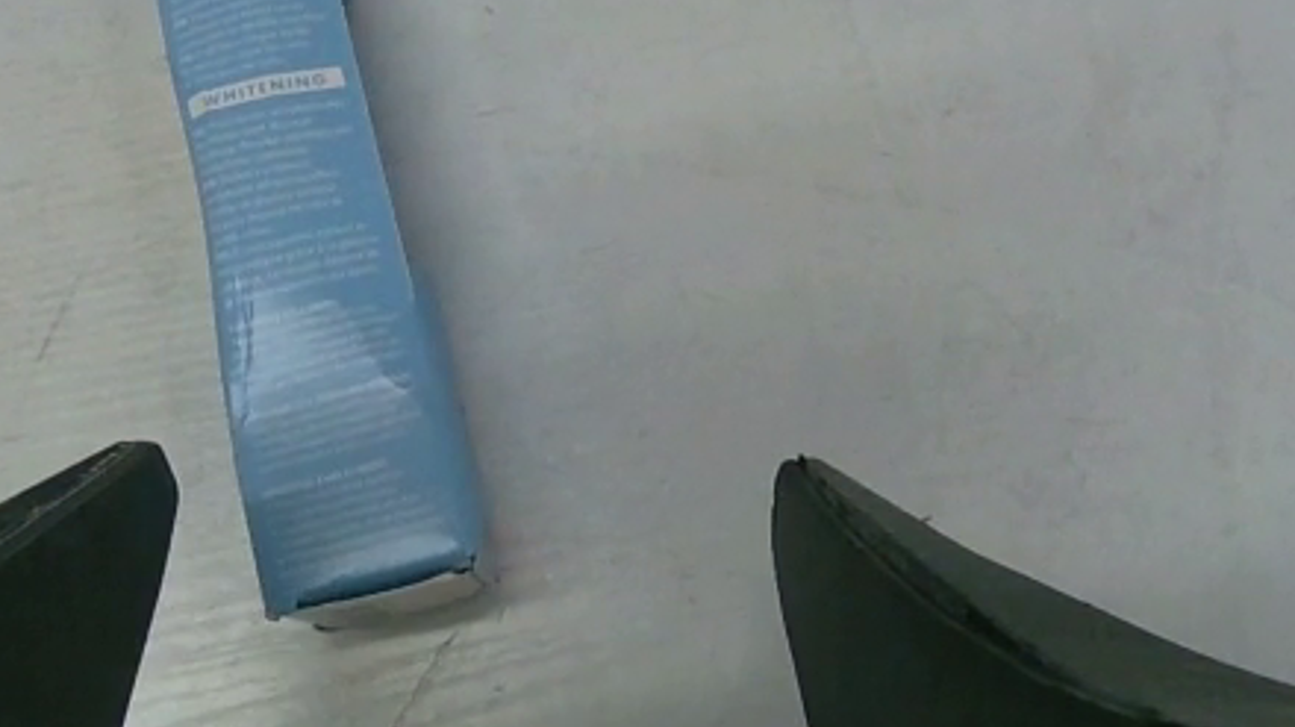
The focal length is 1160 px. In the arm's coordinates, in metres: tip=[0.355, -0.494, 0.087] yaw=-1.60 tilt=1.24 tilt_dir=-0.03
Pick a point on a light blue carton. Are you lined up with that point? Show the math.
Light blue carton: pixel (357, 481)
Where the gripper would land, going straight down: (474, 522)
Offset right in the image: about -0.018 m
Offset up in the image: about 0.005 m
Image right, in the arm's axes = (cos(yaw), sin(yaw)) = (cos(-1.60), sin(-1.60)) = (-0.029, -1.000)
Image up, in the arm's axes = (-sin(yaw), cos(yaw)) = (1.000, -0.029)
Move = offset right * image right + offset up * image up = -0.018 * (-0.029, -1.000) + 0.005 * (1.000, -0.029) = (0.006, 0.018) m
Goal = tip + move = (0.355, -0.494) + (0.006, 0.018) = (0.361, -0.476) m
Length of the move = sqrt(0.006^2 + 0.018^2) = 0.019 m
Lined up (within 0.02 m)? 0.019 < 0.02, so yes
